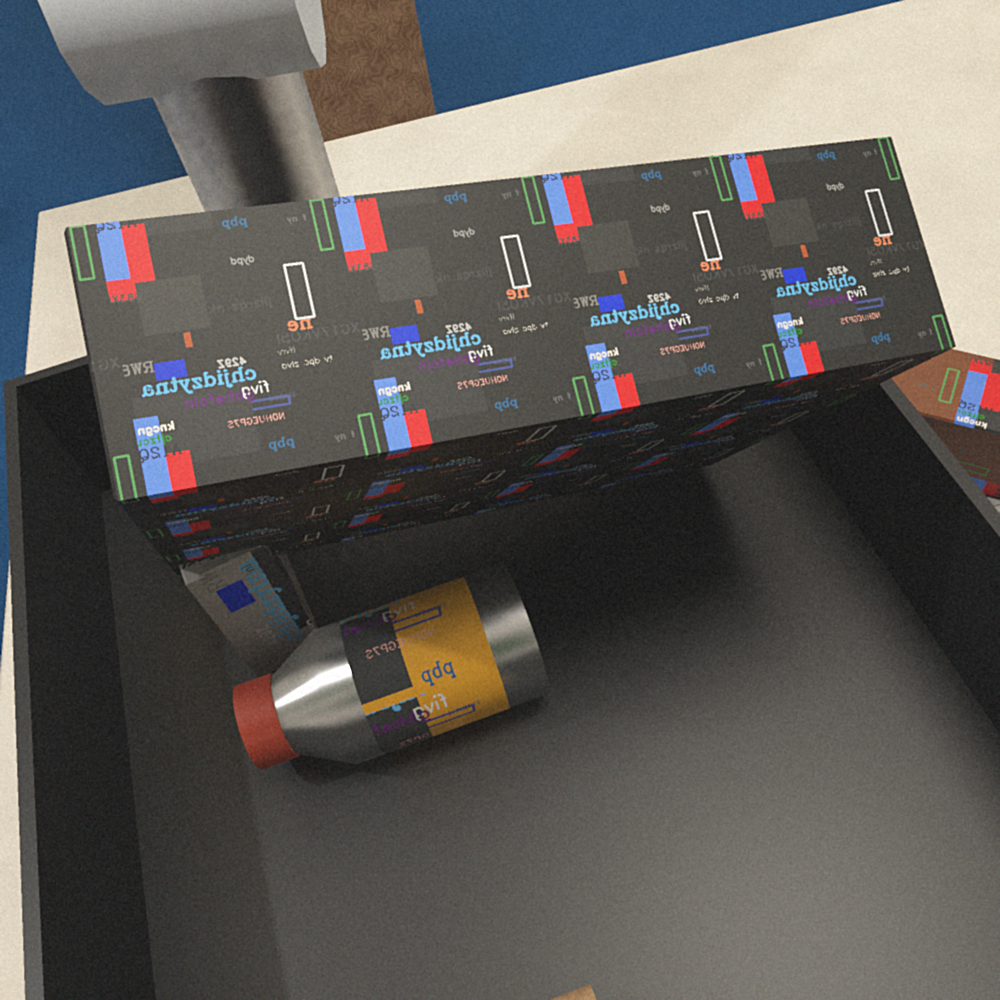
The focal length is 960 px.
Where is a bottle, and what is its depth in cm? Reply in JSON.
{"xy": [396, 675], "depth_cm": 31.2}
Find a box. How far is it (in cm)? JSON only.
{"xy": [489, 339], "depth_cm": 22.4}
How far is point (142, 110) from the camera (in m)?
2.291
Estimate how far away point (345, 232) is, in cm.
22.0
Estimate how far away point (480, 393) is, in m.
0.221
